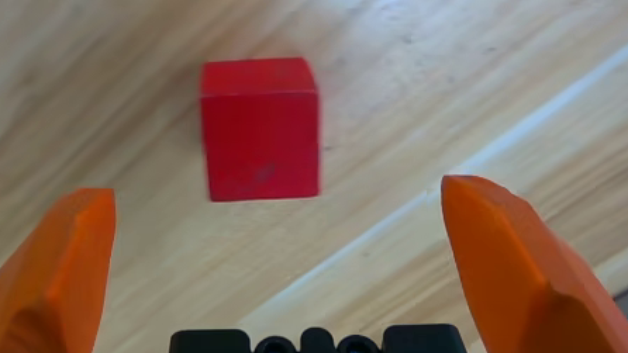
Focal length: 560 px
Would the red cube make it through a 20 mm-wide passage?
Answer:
no
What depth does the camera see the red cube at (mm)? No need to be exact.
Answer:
183 mm
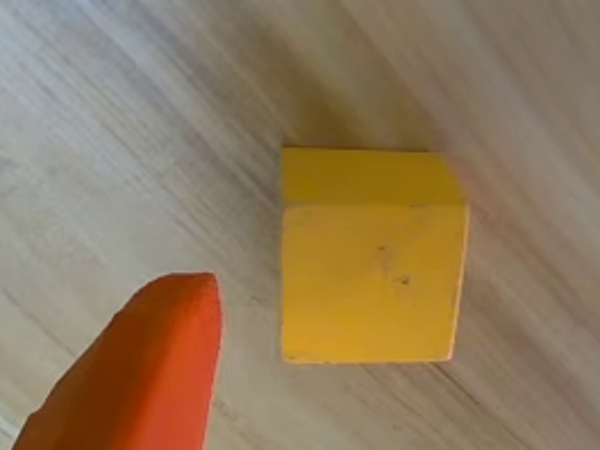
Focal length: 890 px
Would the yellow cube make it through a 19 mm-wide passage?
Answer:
no
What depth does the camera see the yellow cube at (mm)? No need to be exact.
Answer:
192 mm
